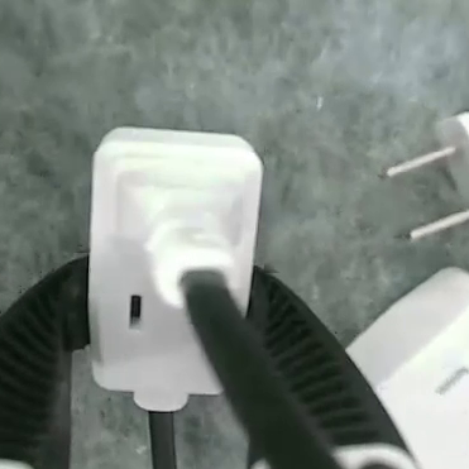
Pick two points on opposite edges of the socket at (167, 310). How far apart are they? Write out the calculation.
Real size ≈ 5.9 cm
Edge pixels: (161, 409), (180, 131)
Size in the image = sqrt((180 - 161)^2 + (409 - 131)^2) = 279 px
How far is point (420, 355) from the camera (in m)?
0.14
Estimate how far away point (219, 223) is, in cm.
10.5
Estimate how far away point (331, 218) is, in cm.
13.8
